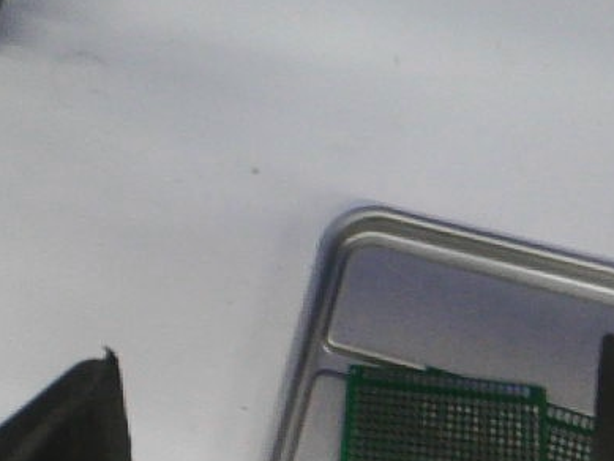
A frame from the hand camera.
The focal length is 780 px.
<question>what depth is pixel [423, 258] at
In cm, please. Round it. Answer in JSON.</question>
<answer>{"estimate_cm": 26}</answer>
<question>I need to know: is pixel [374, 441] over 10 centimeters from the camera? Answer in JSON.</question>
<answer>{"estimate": true}</answer>
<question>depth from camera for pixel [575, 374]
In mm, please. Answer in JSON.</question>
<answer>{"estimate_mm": 242}</answer>
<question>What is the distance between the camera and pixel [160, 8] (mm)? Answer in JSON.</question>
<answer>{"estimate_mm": 305}</answer>
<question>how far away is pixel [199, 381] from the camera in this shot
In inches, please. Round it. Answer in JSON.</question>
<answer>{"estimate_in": 10}</answer>
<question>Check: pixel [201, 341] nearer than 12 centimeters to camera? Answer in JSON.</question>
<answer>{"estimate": false}</answer>
